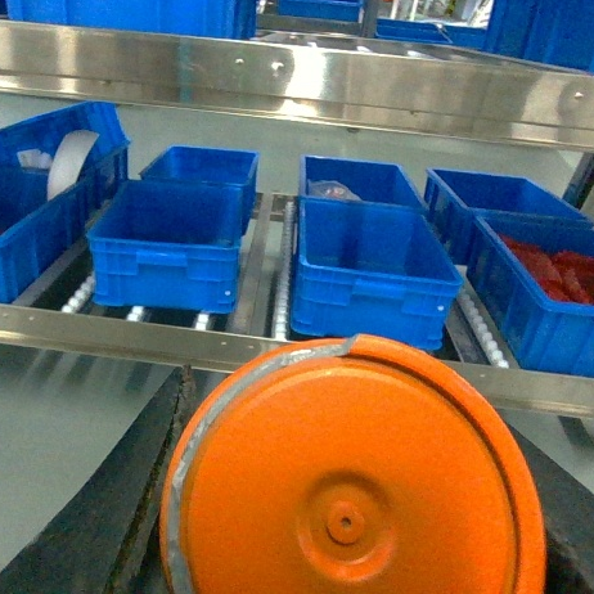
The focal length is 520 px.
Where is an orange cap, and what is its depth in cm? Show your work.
Location: (351, 485)
Edge pixels: (169, 464), (527, 464)
Apparent size = 527 − 169 = 358 px
True size ≈ 4.5 cm
Depth = focal length × true size / apparent size = 520 × 4.5 / 358 = 6.5 cm
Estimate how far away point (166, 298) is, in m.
1.137
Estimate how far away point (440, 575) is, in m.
0.063
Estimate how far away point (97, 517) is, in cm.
6.3
